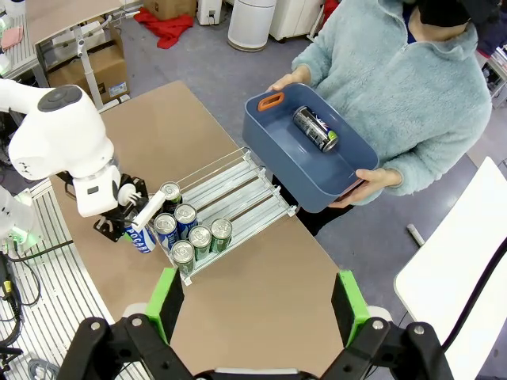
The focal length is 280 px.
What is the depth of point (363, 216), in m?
1.97
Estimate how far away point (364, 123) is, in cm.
66.6
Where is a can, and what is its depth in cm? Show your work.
Position in the image: (315, 130)
Edge pixels: (296, 110), (333, 146)
Size in the image = √((333 - 296)² + (146 - 110)²) = 52 px
Real size ≈ 13.3 cm
Distance = focal length × real size / size in the image = 280 × 13.3 / 52 = 71.6 cm
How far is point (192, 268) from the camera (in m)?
0.67
